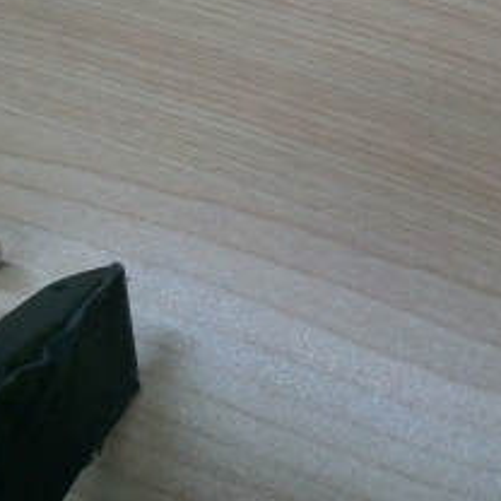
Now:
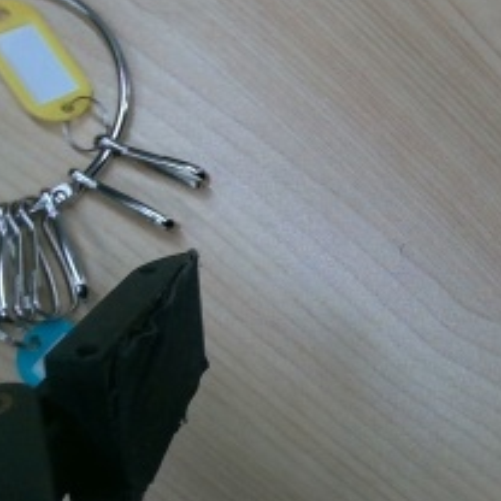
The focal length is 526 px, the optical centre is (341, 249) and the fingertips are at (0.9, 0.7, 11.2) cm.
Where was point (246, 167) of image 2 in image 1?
[72, 214]
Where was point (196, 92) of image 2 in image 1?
out of view
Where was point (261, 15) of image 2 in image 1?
[59, 35]
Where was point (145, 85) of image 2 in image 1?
out of view
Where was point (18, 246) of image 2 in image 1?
out of view
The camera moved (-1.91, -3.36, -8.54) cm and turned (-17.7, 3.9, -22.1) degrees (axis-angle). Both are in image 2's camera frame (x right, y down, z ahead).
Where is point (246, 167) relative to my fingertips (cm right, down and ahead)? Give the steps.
Match in image 1: (72, 214)
Lens distortion: small
Without the rotation = (72, 214) rotated by (17.7, -3.9, 22.1) degrees = (66, -85)
Shift in y = -85 - 167 = -252 px
Pixels from centre = -85 - 249 = -334 px
Depth = (focal length * move down - pixels from centre * move ahead) / shift = (526 * (-3.36) - (-334) * (-8.54)) / (-252) = (-1767.36 - 2852.36) / (-252) = -4619.72 / (-252) = 18.3 cm
Right of the camera = (x - centre x) * depth / focal length = (246 - 341) * 18.3 / 526 = -3.3 cm
Down from the camera = (y - centre y) * depth / focal length = (167 - 249) * 18.3 / 526 = -2.9 cm
Offset = (right, down, depth) - fingertips = (-3.3, -2.9, 18.3) - (0.9, 0.7, 11.2) = (-4.2, -3.6, 7.1) cm
Between the fingers? no
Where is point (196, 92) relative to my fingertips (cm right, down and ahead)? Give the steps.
Match in image 1: out of view, so can't triangulate
Depth by eye: about 18.3 cm
Right of the camera = (x - centre x) * depth / focal length = (196 - 341) * 18.3 / 526 = -5.0 cm
Down from the camera = (y - centre y) * depth / focal length = (92 - 249) * 18.3 / 526 = -5.5 cm
Offset = (right, down, depth) - fingertips = (-5.0, -5.5, 18.3) - (0.9, 0.7, 11.2) = (-5.9, -6.2, 7.1) cm
Between the fingers? no
